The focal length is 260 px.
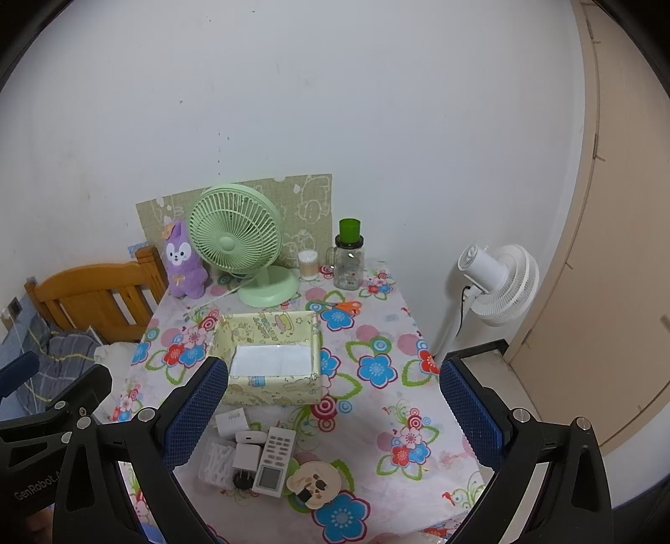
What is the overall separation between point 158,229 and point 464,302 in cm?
102.1

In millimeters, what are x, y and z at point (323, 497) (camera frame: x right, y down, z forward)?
(-15, 316, 290)

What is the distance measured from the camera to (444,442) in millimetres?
360

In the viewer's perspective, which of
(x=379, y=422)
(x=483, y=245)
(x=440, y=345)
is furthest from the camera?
(x=440, y=345)

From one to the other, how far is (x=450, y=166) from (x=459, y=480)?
800mm

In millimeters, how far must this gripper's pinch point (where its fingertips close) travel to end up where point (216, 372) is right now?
60

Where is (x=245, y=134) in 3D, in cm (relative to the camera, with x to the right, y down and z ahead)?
(-22.5, -39.0, 55.0)

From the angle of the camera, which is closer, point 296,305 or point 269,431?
point 269,431

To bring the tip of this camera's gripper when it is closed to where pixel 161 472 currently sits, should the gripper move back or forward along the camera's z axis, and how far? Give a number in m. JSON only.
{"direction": "back", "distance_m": 0.088}

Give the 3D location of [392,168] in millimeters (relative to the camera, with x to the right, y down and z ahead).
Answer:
(169, -335, 663)

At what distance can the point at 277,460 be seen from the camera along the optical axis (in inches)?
12.87

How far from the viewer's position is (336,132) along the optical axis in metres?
0.585

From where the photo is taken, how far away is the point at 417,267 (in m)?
0.881

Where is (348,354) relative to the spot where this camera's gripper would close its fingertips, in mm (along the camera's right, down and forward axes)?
(31, 106, 403)

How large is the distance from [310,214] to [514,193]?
0.753 m

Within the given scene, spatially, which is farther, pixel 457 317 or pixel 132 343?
pixel 457 317

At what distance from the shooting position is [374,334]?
0.576 m

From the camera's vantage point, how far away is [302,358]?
1.689 ft

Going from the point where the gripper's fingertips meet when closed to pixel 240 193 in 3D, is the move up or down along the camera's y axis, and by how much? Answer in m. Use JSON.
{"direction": "up", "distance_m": 0.214}

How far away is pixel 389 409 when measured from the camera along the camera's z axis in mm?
426

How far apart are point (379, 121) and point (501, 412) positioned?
0.706 meters

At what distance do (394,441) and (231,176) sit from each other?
2.352ft

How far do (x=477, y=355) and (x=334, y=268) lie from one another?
1.196 meters

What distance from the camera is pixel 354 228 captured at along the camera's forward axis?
0.608 m

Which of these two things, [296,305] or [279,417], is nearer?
[279,417]

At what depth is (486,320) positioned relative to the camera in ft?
2.435

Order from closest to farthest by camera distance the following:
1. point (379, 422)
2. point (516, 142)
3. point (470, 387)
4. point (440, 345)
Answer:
point (470, 387) < point (379, 422) < point (516, 142) < point (440, 345)
